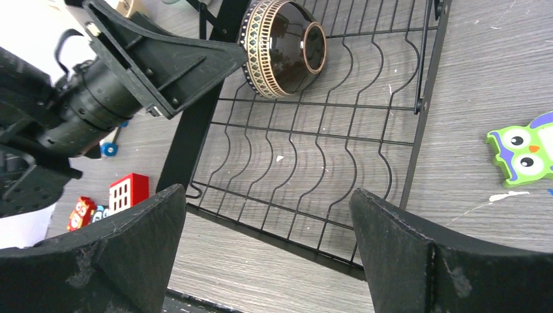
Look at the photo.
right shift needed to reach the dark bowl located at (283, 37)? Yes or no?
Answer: Yes.
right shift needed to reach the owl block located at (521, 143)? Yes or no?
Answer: Yes.
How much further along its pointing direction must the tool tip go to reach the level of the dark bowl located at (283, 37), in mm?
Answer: Approx. 191mm.
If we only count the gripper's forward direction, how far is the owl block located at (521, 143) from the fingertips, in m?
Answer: Approx. 0.074m.
